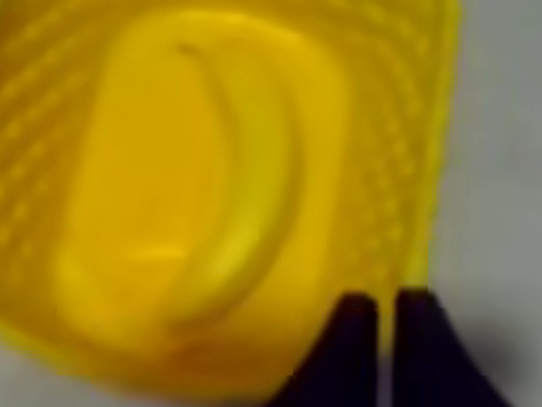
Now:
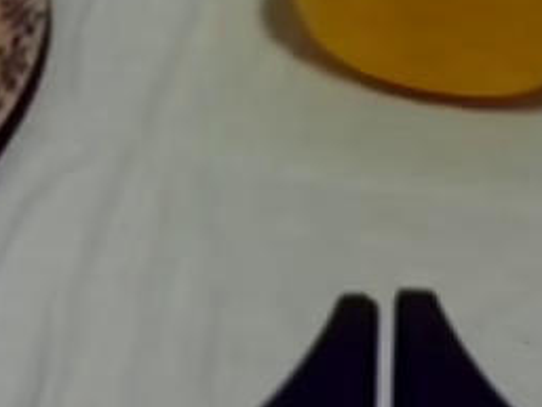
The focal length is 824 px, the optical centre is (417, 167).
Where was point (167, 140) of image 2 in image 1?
out of view
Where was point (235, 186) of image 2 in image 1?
out of view
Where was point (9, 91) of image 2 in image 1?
out of view
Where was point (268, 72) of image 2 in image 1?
[12, 351]
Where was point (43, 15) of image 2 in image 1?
out of view
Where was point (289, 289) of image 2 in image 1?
out of view
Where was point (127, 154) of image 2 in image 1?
out of view
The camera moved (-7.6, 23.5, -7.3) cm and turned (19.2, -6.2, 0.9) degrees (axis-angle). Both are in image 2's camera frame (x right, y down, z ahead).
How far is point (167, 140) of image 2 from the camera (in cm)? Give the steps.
Same point in image 1: out of view, so can't triangulate
Estimated depth ≈ 34.0 cm
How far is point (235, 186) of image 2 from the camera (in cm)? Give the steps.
Same point in image 1: out of view, so can't triangulate
Estimated depth ≈ 32.9 cm
